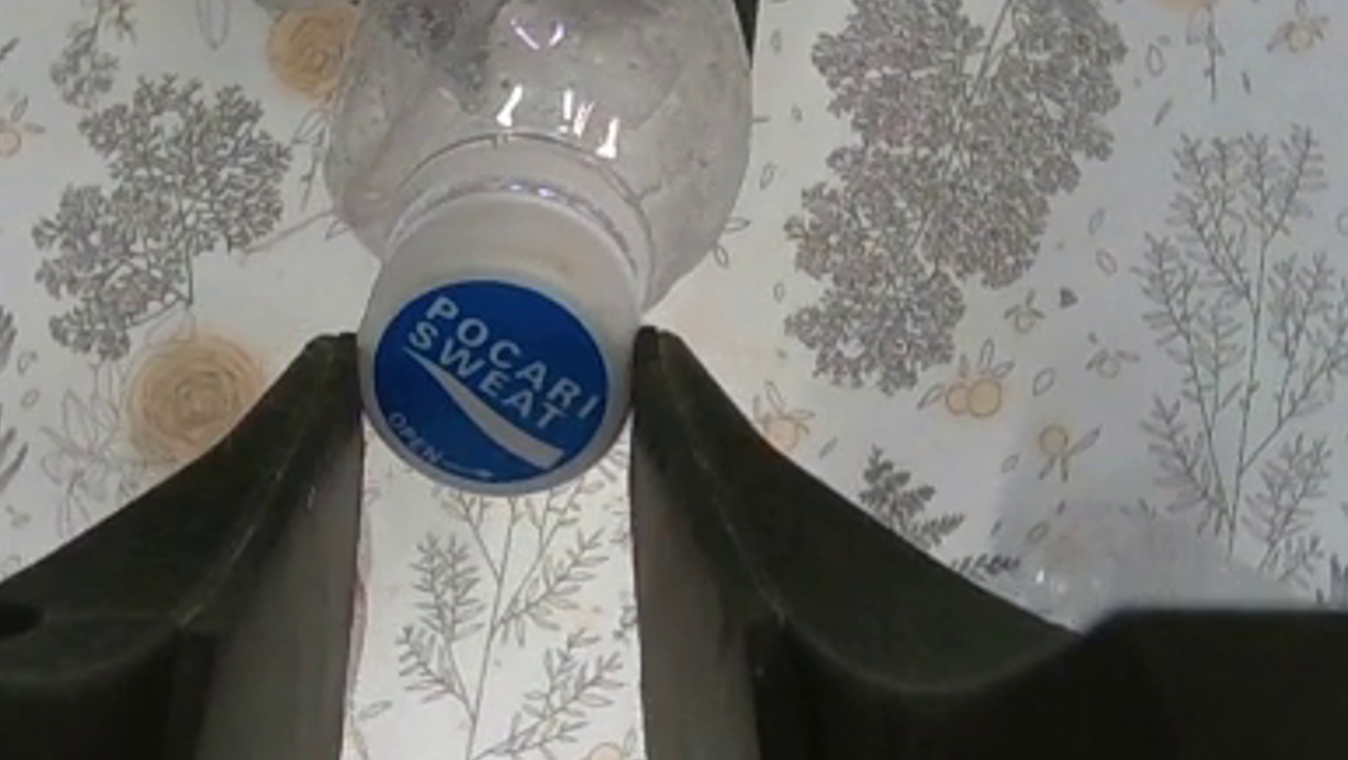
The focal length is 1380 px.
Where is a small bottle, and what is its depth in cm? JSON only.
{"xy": [537, 141], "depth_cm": 15.8}
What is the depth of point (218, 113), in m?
0.384
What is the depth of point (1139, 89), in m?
0.394
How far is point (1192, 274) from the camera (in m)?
0.396
